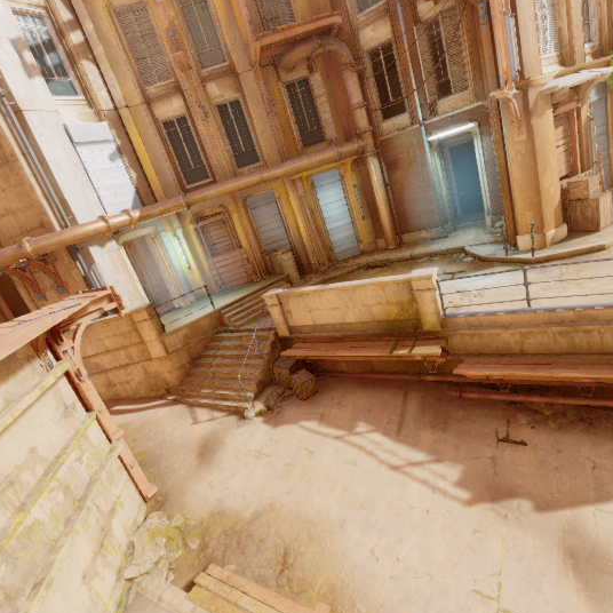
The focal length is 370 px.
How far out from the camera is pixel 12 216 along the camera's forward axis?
12206 millimetres

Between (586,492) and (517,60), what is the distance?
9653 millimetres

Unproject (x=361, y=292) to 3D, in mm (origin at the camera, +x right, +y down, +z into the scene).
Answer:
(1497, -397, 9803)

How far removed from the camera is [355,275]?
14.7m

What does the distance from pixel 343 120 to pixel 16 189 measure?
39.4ft

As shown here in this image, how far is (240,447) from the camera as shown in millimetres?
9812

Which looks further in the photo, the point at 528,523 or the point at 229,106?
the point at 229,106

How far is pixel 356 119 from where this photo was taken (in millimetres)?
14267

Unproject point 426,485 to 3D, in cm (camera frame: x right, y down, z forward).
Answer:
(255, 380, 784)

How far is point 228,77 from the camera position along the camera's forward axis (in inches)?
560

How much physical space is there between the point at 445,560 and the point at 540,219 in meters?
9.07

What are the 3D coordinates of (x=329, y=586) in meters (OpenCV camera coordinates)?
(0.41, 4.87, 6.48)

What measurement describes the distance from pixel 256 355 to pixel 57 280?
745 centimetres

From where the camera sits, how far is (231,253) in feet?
52.3

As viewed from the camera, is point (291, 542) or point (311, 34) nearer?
point (291, 542)

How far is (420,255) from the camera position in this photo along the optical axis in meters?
14.0

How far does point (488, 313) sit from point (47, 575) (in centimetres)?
925

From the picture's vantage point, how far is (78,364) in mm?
7896

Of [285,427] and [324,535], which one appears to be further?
[285,427]

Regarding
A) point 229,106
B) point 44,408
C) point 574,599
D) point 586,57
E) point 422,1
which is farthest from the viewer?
point 229,106

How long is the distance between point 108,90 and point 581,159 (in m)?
16.6

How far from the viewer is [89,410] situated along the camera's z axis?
26.8 feet

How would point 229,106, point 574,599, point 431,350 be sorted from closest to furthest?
point 574,599 → point 431,350 → point 229,106
